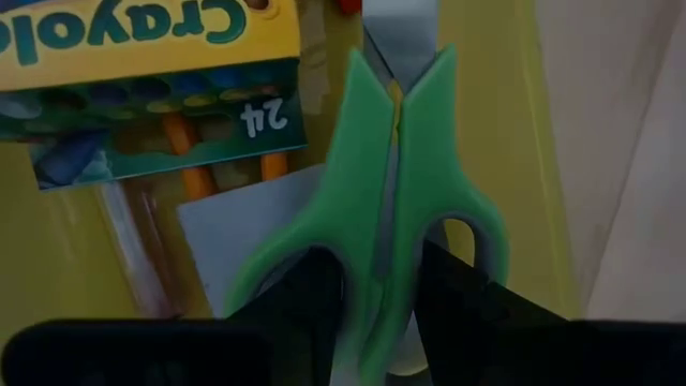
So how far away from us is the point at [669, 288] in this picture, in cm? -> About 14.5 cm
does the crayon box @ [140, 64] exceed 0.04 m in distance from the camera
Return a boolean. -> True
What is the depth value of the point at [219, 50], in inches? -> About 2.8 in
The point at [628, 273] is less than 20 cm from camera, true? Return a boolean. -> True
